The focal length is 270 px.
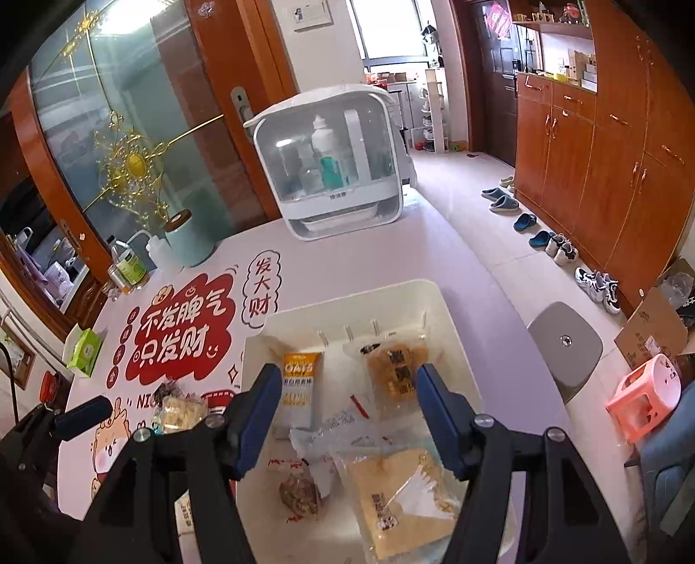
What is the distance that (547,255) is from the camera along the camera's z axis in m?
1.30

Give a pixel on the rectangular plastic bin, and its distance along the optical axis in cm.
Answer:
(428, 300), 31.8 cm

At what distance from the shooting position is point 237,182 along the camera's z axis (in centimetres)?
62.6

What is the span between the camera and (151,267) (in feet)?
2.28

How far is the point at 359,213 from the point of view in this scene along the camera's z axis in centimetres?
52.4

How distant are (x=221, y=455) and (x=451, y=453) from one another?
71 millimetres

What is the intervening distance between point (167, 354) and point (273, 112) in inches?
20.00

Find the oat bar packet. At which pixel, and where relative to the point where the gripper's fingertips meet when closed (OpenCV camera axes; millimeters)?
(299, 391), offset (-64, 82, 193)

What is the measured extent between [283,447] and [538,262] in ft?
5.38

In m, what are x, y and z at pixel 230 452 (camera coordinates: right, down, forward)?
(-0.036, 0.047, 0.065)

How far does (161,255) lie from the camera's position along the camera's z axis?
590 millimetres

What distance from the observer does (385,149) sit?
42.6cm

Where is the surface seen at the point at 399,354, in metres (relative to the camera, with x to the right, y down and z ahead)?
(0.059, 0.064, 0.297)

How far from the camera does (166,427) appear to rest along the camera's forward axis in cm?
29.9

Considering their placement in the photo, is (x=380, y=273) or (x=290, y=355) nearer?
(x=290, y=355)

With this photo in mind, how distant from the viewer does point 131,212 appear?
0.59m

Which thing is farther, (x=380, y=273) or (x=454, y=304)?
(x=380, y=273)

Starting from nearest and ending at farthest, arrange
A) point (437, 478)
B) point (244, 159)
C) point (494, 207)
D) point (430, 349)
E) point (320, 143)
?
point (437, 478) → point (430, 349) → point (320, 143) → point (244, 159) → point (494, 207)

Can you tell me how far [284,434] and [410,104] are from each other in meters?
3.23
